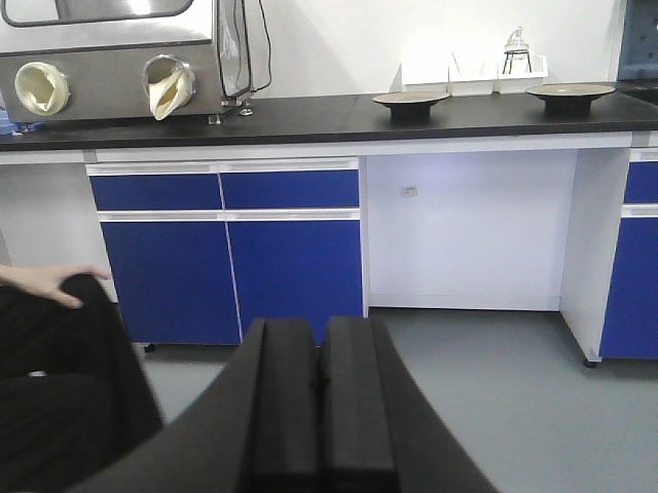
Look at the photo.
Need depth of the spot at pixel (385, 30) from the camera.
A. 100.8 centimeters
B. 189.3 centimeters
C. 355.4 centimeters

B. 189.3 centimeters

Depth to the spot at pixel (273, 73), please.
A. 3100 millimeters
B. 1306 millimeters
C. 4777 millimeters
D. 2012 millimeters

D. 2012 millimeters

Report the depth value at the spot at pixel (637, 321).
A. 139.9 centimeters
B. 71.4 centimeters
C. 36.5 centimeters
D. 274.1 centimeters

A. 139.9 centimeters

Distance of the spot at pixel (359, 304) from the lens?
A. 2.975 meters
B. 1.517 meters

B. 1.517 meters

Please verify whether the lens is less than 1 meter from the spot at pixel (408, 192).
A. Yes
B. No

B. No

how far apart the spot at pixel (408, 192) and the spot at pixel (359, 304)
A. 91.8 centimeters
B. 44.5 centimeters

B. 44.5 centimeters

